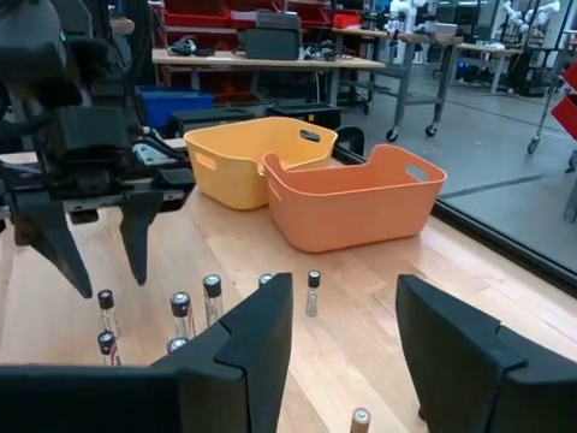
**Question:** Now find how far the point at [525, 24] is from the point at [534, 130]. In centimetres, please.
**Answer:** 182.9 cm

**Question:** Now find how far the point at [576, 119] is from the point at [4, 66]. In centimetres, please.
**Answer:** 407.1 cm

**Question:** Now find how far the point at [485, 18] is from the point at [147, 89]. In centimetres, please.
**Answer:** 489.8 cm

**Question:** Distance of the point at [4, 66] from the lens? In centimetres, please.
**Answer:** 27.7 cm

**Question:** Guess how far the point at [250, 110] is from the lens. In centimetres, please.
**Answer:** 298.9 cm

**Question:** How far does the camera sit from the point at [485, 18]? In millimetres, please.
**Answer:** 5319 mm

